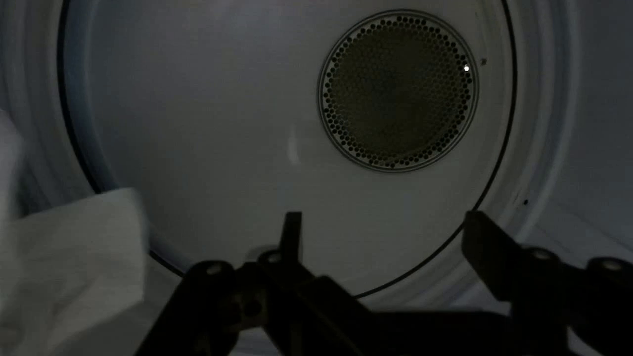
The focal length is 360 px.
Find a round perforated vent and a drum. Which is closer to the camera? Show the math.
Round perforated vent: at (395, 92), depth ≈ 47.0 cm
Drum: at (548, 89), depth ≈ 41.1 cm
Compare the depths: 41.1 < 47.0
Closer: drum
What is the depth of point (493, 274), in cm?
13.9
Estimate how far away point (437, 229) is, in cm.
50.2
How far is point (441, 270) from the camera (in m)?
0.50
